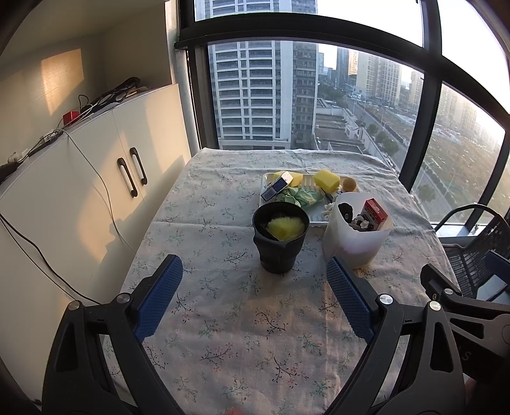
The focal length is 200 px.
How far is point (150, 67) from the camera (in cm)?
58.3
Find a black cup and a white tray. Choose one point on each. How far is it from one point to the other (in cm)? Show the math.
Black cup: pixel (279, 255), depth: about 28.4 cm
White tray: pixel (314, 211), depth: about 48.0 cm
Offset across the image: about 13.0 cm
Depth offset = 48.0 - 28.4 = 19.6 cm
Total distance = sqrt(offset across the image^2 + depth offset^2) = sqrt(13.0^2 + 19.6^2) = 23.5 cm
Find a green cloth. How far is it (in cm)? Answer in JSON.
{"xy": [303, 198], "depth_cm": 46.0}
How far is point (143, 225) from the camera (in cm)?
56.9
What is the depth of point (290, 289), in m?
0.328
